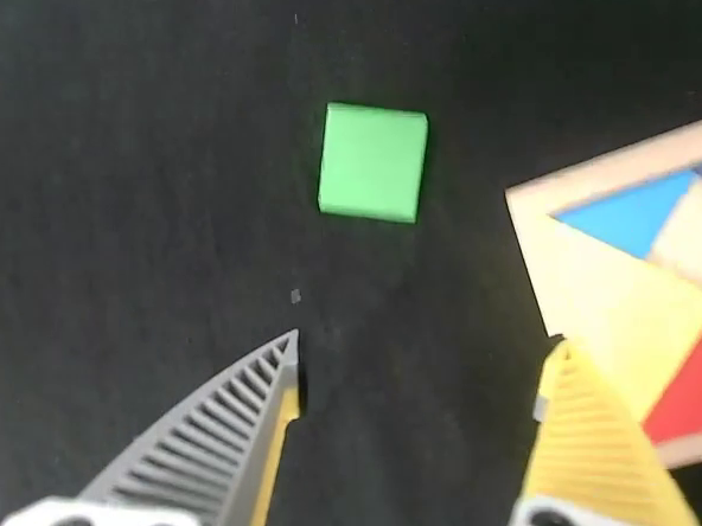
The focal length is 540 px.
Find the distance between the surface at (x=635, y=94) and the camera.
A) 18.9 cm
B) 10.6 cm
A) 18.9 cm

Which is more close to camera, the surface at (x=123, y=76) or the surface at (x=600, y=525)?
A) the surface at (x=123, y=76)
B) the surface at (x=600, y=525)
B) the surface at (x=600, y=525)

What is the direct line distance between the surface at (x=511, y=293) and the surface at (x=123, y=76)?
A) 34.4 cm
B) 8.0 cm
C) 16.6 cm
C) 16.6 cm

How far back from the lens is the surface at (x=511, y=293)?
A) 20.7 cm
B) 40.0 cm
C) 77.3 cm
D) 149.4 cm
A) 20.7 cm

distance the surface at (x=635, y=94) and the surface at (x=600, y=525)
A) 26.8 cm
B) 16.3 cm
B) 16.3 cm

